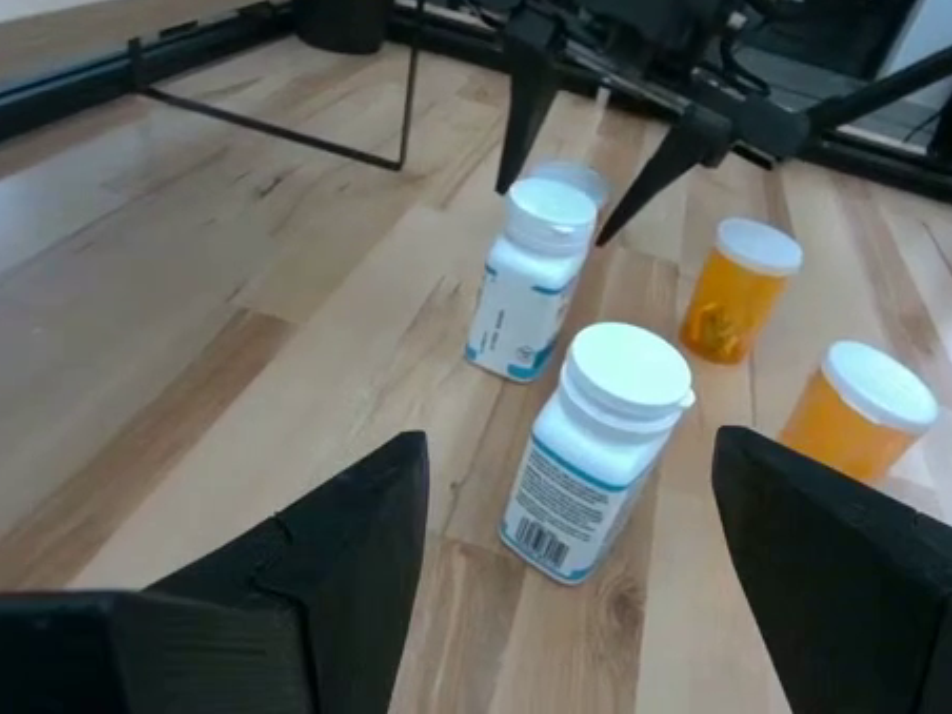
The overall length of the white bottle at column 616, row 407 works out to 9.1 centimetres.
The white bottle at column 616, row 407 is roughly 3.8 centimetres across.
